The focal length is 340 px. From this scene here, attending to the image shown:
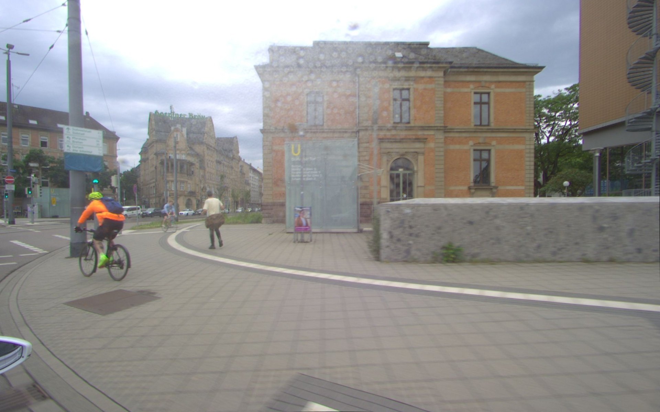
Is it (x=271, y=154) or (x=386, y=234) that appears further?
(x=271, y=154)

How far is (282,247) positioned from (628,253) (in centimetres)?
866

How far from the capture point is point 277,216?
80.7 feet

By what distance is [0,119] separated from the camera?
5794 centimetres

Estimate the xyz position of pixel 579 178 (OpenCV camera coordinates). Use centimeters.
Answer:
(2306, -305, 3120)

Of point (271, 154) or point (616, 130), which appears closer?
point (271, 154)

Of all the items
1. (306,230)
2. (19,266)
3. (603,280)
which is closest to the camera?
(603,280)

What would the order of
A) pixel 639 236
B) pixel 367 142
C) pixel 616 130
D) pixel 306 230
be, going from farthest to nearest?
pixel 616 130
pixel 367 142
pixel 306 230
pixel 639 236

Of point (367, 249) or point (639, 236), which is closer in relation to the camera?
point (639, 236)

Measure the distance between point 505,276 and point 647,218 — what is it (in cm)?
380

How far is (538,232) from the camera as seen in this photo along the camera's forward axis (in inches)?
294

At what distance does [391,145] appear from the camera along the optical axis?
2387 centimetres

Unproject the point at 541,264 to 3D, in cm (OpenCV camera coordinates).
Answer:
(457, 110, 732)

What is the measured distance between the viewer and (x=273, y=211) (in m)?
24.6

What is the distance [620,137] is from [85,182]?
3542 cm

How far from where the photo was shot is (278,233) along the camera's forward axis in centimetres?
1560

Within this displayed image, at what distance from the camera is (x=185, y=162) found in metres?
79.1

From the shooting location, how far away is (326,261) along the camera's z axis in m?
8.21

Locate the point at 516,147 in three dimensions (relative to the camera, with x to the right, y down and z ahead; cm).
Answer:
(1377, -457, 2492)

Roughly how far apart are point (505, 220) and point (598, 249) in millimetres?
2049

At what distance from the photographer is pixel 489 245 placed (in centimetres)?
762

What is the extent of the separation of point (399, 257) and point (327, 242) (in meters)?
4.47

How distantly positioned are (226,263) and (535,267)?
22.6 ft
